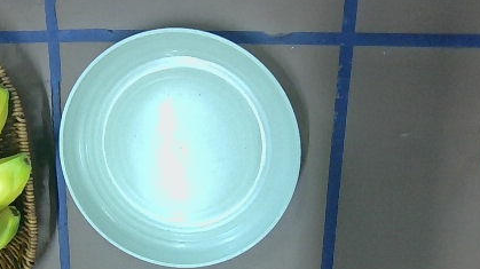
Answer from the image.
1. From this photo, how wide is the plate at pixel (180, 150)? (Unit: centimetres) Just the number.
19.6
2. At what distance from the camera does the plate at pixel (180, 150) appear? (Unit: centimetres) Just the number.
44.9
